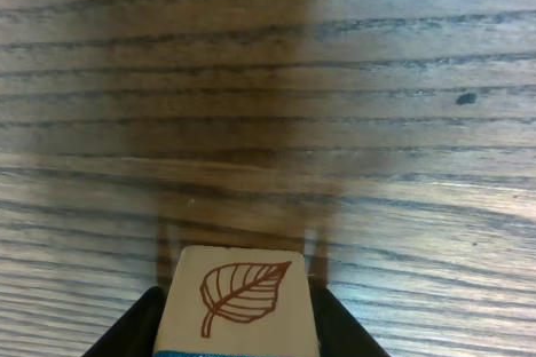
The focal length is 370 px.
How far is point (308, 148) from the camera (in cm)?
7.9
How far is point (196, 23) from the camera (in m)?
0.070
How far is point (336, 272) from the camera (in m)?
0.092
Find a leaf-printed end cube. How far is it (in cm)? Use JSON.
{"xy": [237, 324], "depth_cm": 7.1}
